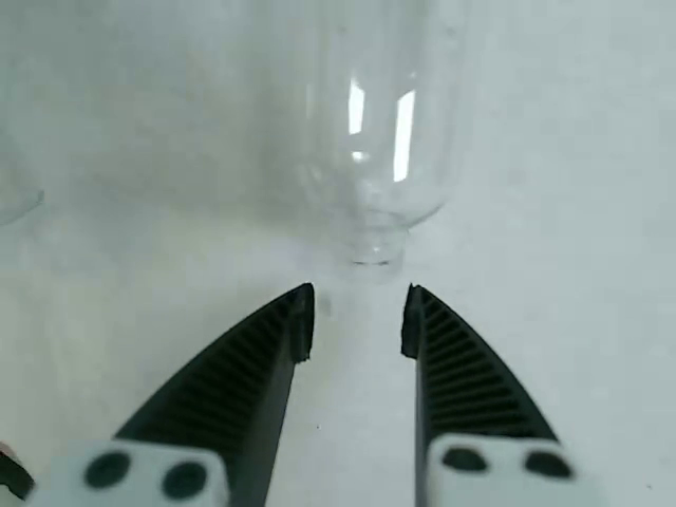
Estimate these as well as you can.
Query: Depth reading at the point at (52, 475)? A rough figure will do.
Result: 7 cm.
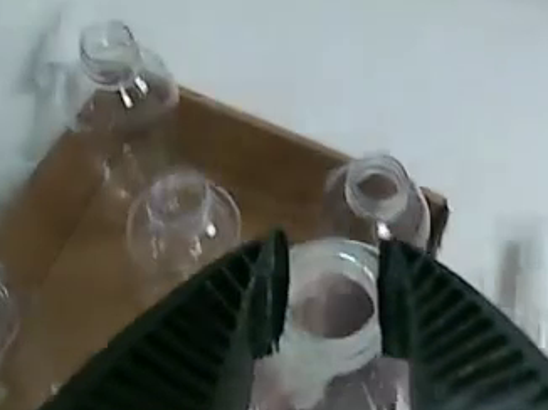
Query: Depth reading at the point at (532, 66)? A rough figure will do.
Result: 42 cm.
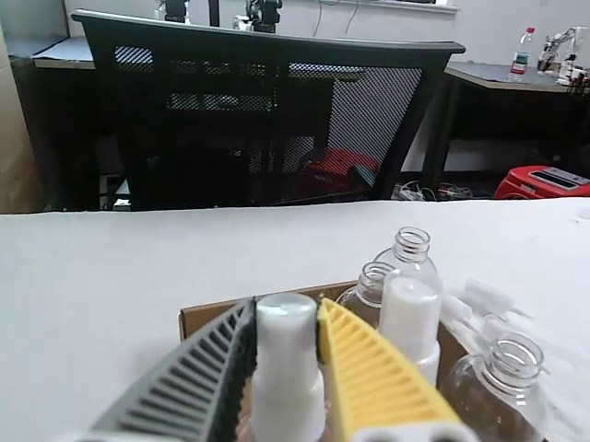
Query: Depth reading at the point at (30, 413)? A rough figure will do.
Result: 22 cm.
